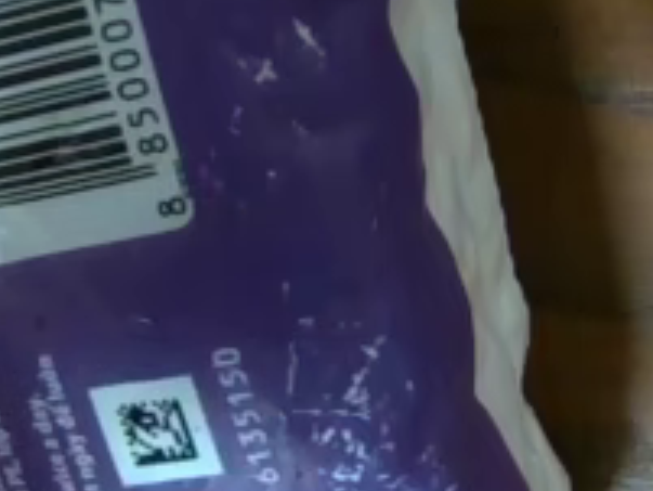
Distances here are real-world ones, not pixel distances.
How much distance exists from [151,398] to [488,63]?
6.1 cm

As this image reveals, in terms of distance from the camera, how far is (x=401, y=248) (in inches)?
2.96

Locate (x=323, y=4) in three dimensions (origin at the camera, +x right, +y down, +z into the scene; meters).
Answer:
(0.000, -0.016, 0.072)

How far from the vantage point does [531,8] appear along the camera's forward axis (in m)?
0.12

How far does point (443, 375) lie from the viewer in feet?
0.25

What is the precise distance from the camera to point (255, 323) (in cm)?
7.4

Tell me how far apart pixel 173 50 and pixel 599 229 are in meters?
0.07

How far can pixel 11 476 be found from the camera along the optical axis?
0.08 m

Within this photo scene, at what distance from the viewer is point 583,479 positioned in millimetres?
131

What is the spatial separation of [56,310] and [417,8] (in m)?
0.03

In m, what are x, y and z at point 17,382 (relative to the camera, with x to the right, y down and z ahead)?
(-0.022, 0.010, 0.077)

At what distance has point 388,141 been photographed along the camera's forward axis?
0.244 ft

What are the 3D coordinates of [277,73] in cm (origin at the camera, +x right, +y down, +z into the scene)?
(-0.3, -1.1, 7.2)

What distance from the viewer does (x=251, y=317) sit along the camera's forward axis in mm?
74

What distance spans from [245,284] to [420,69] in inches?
0.78

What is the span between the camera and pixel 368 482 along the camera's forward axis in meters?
0.08
